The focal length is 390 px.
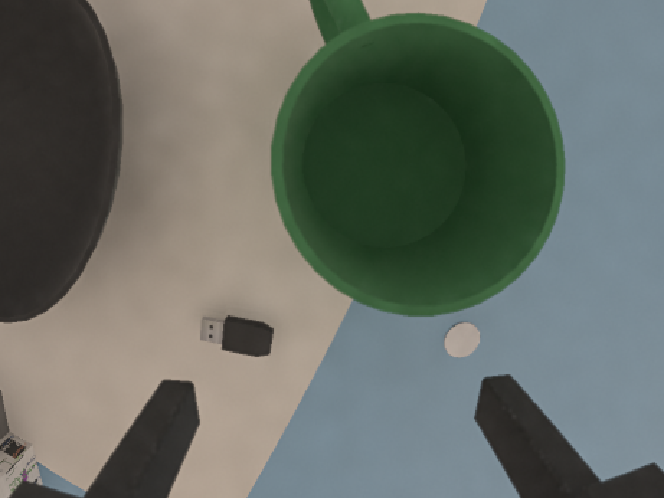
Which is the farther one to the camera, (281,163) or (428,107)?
(428,107)

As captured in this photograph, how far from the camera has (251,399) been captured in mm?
203

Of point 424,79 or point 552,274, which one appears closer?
point 424,79

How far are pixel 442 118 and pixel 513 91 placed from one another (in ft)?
0.222

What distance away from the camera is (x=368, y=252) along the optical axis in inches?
6.49

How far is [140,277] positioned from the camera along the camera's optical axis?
7.42 inches

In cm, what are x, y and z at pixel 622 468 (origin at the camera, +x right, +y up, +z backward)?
(24.2, -17.9, -22.8)

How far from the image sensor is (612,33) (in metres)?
0.164

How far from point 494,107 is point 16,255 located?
0.786ft

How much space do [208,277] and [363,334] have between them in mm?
83

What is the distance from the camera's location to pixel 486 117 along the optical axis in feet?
0.439

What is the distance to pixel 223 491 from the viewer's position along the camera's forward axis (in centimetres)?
21.9

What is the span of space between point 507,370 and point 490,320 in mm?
36

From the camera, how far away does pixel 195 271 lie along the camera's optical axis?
18.8 centimetres

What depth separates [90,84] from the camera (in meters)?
0.159

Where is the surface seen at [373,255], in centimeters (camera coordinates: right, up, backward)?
(1.7, -0.3, -16.1)

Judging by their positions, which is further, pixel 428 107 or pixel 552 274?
pixel 552 274
